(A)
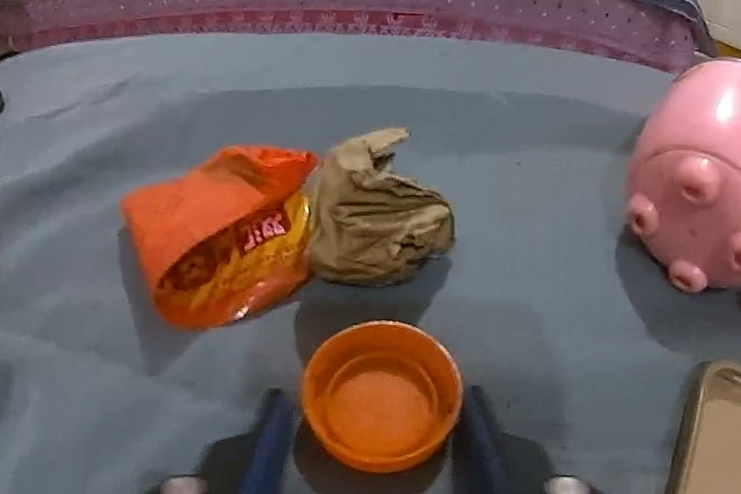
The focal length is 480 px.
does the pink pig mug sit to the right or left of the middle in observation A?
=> Right.
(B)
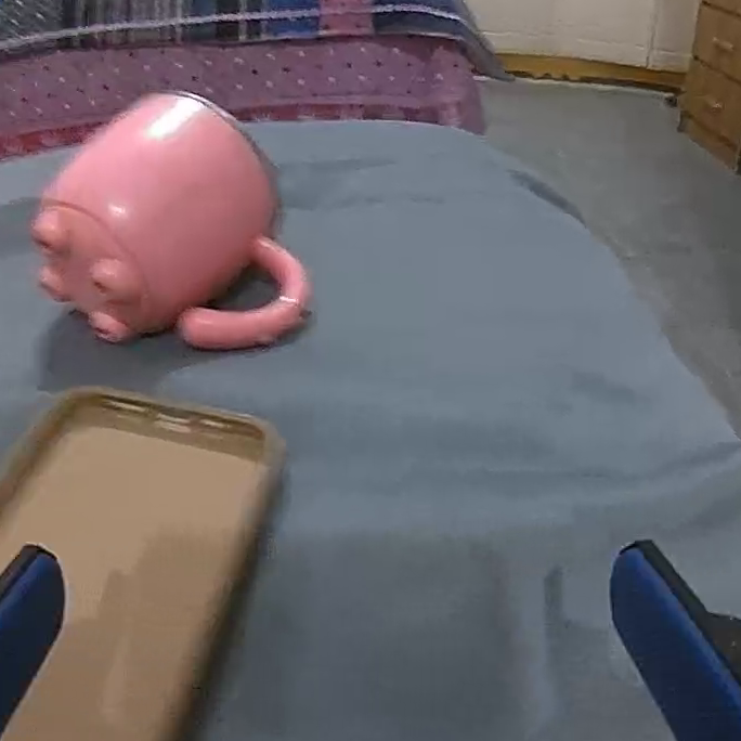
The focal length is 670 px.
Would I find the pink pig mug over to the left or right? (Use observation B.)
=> Left.
